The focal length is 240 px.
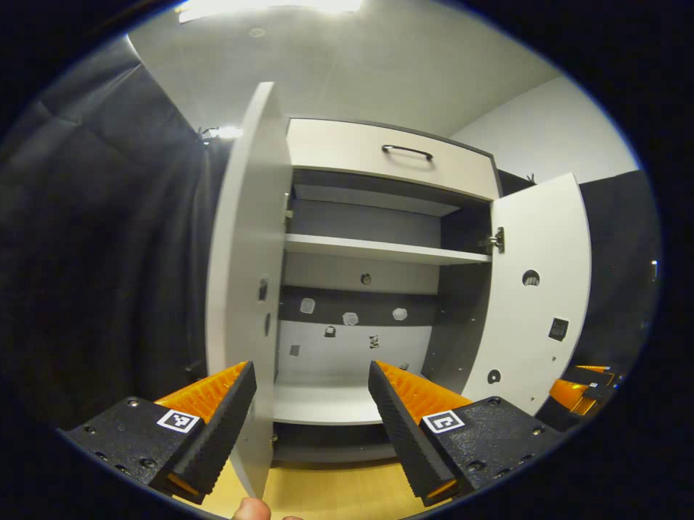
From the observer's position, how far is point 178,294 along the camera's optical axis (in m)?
0.71

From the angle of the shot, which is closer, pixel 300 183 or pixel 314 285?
pixel 300 183

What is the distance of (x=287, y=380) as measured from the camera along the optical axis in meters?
0.58

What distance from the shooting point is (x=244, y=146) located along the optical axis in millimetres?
154

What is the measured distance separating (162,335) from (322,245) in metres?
0.72

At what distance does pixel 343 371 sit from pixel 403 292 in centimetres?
33.7

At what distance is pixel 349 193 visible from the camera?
1.830 ft

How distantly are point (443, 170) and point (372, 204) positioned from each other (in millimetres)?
241

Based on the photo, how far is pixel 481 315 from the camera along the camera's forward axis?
0.47 metres

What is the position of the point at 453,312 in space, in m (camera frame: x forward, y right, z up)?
(0.586, 0.303, -0.162)

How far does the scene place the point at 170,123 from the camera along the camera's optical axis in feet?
1.45

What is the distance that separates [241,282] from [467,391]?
0.57m

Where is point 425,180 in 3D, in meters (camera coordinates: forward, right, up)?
(0.430, 0.165, 0.181)

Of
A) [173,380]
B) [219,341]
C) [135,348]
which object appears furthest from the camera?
[173,380]

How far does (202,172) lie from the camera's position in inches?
30.98

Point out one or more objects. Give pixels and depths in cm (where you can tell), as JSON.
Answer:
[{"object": "shoe cabinet", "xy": [385, 152], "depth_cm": 42.4}, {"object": "pale wooden floor", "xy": [329, 495]}]

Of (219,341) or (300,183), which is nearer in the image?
(219,341)

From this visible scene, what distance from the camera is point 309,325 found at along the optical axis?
0.63m
